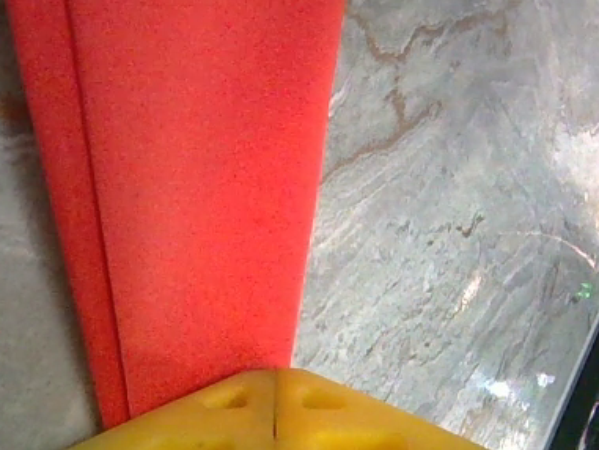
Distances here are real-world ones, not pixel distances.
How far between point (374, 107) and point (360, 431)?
58mm

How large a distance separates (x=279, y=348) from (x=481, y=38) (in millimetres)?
89

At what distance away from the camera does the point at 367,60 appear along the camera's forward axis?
105 mm

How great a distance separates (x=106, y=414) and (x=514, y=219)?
142 mm

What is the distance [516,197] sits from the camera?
7.17 inches

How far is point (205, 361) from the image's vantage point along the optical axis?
0.083 meters

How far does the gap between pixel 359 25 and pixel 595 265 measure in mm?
228

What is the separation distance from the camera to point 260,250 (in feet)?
0.281

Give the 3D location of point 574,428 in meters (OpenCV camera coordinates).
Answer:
(0.123, 0.091, 0.291)

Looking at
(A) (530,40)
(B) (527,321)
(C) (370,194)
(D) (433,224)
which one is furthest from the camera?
(B) (527,321)

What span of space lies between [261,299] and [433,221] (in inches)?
2.47

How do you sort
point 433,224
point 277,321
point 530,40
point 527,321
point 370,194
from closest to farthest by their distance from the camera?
point 277,321 → point 370,194 → point 433,224 → point 530,40 → point 527,321

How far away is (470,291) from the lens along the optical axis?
0.168m

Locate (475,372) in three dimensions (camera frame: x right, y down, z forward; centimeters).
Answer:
(5.0, 4.2, 18.4)

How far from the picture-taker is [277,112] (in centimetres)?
8.1

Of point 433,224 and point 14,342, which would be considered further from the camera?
point 433,224

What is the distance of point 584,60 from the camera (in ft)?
0.690

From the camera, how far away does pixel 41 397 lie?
0.068m

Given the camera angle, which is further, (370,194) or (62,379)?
(370,194)

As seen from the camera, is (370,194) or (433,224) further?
(433,224)

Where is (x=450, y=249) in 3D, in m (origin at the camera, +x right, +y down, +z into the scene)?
(0.036, 0.006, 0.150)

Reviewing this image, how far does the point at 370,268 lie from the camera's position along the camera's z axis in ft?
0.398
